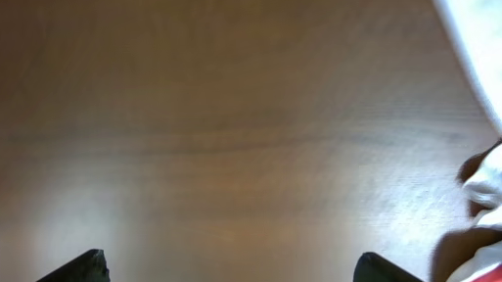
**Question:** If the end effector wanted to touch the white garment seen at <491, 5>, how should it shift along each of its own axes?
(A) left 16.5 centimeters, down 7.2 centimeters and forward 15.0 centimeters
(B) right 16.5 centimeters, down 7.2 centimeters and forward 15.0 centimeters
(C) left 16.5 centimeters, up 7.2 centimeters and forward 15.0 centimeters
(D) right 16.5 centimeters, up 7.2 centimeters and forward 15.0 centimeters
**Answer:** D

